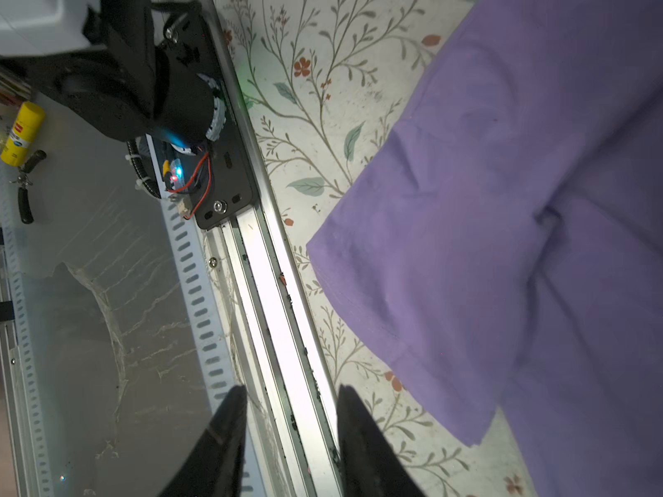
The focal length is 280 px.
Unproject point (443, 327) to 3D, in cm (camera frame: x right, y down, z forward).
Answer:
(7.1, 4.9, 19.7)

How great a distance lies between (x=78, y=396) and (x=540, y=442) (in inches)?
18.70

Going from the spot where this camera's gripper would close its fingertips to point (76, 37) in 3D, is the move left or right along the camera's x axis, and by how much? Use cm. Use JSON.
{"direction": "left", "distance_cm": 10.8}

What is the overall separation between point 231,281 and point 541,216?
22.8 cm

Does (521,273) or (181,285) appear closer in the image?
(521,273)

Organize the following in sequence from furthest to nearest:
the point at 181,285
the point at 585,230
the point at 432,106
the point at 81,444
the point at 81,444 → the point at 181,285 → the point at 432,106 → the point at 585,230

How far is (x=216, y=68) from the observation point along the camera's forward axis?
24.8 cm

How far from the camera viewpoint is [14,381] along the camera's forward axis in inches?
14.83

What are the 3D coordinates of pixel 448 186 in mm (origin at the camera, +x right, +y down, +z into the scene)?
(75, -39, 197)

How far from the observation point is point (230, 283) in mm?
248

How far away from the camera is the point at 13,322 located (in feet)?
1.25

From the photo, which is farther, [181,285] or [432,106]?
[181,285]

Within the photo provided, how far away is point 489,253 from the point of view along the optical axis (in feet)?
0.62

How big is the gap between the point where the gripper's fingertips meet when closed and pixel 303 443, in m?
0.17

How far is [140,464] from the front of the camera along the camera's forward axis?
0.29 metres

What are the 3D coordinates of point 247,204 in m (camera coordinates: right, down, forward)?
(-0.075, -0.036, 0.237)

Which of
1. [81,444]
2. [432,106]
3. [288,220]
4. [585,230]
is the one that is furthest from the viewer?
[81,444]

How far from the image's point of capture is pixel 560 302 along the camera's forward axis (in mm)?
180

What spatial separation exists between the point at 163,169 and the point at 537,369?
34.4 centimetres

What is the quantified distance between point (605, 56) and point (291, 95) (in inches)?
7.62

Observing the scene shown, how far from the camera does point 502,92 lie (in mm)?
187

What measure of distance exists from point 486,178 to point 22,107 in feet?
1.86

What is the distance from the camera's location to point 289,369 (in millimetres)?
234

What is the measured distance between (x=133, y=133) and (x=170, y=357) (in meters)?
0.21

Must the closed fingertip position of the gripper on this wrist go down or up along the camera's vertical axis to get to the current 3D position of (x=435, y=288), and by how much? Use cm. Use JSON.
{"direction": "up", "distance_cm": 2.3}

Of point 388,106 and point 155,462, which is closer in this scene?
point 388,106

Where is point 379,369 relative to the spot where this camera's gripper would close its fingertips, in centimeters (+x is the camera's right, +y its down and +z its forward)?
(4.8, 3.4, 11.7)
